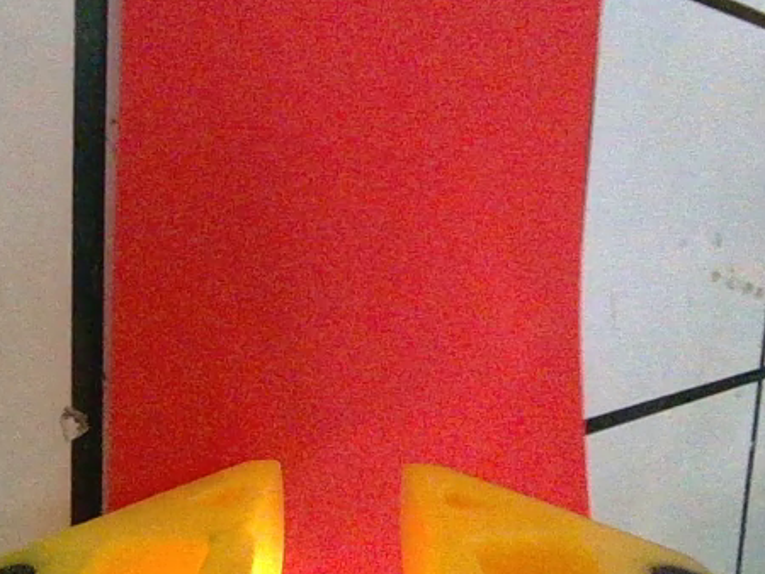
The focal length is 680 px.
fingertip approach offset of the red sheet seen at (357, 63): 3.6 cm
